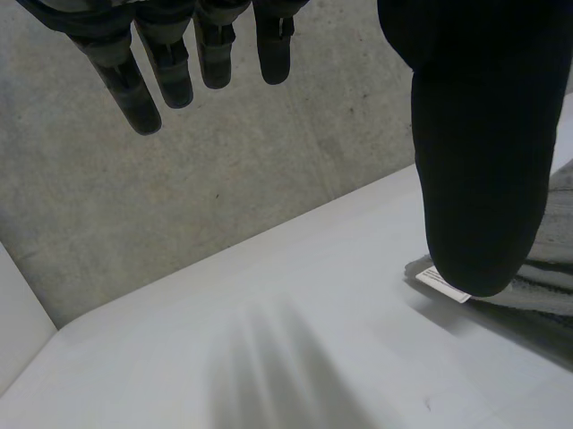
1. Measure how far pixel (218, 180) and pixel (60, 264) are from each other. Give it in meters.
0.314 m
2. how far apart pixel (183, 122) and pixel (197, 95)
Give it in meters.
0.056 m
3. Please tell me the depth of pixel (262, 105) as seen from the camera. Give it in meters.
0.656 m
